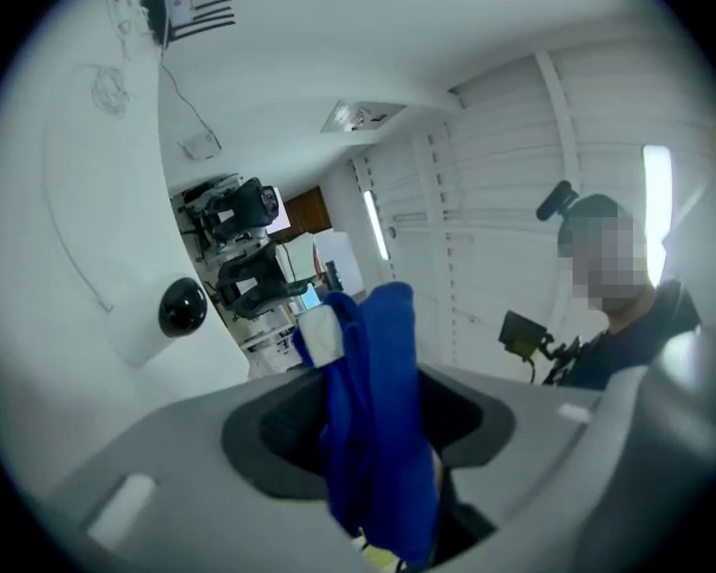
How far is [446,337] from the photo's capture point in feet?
9.48

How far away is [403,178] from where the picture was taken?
237.7cm

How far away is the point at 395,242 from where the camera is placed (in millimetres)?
3305

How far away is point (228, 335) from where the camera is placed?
38.1cm

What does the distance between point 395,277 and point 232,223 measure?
3.17 m

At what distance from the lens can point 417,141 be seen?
5.528 ft

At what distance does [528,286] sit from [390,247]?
2.50 m

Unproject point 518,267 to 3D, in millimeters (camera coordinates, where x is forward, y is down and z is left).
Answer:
(1491, -187, -1689)

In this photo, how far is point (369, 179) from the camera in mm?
3086

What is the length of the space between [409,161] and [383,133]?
2.561 ft

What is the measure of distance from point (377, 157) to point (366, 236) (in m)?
1.67

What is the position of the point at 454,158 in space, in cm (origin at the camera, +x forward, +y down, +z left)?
(156.1, -141.6, -106.7)

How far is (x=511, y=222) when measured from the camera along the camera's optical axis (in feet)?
4.52

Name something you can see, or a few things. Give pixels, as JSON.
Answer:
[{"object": "cloth", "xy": [372, 428]}]

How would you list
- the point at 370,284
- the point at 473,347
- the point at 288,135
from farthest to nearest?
the point at 370,284
the point at 473,347
the point at 288,135

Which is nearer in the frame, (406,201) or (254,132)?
(254,132)

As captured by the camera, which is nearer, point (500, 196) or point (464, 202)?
point (500, 196)

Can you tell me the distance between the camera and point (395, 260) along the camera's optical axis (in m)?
3.56
